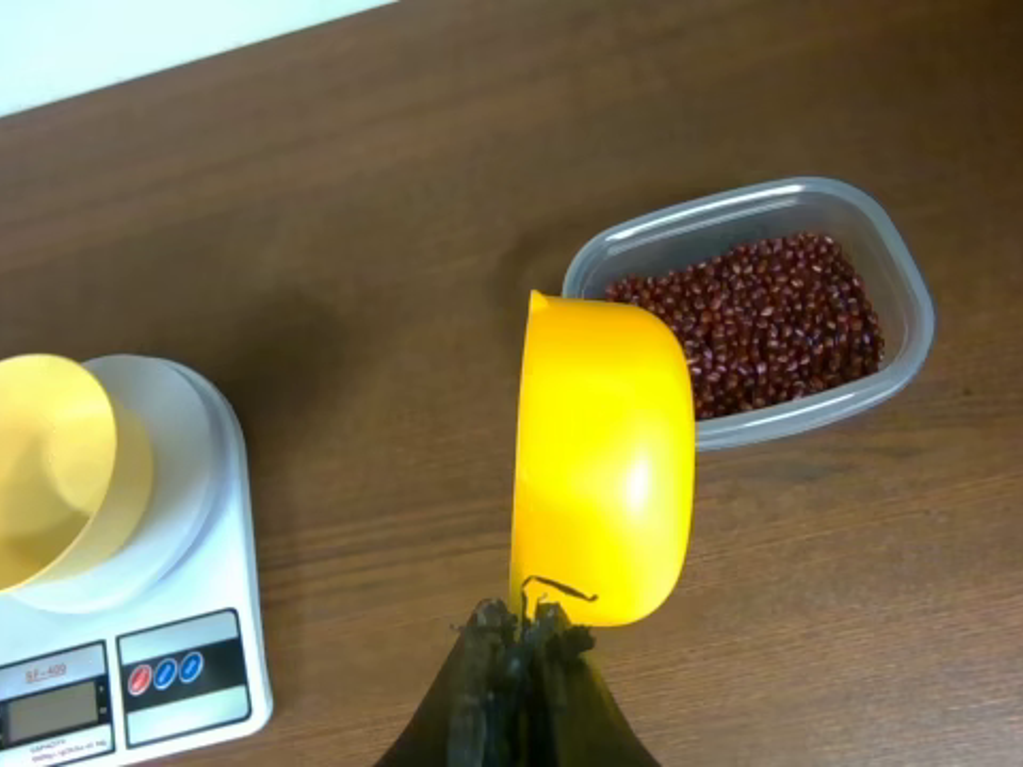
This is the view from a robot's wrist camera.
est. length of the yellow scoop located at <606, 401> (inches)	2.0
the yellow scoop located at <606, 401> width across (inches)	1.0
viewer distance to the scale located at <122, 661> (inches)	14.0
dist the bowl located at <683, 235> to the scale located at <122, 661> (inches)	14.2
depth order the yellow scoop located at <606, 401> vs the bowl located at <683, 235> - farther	bowl
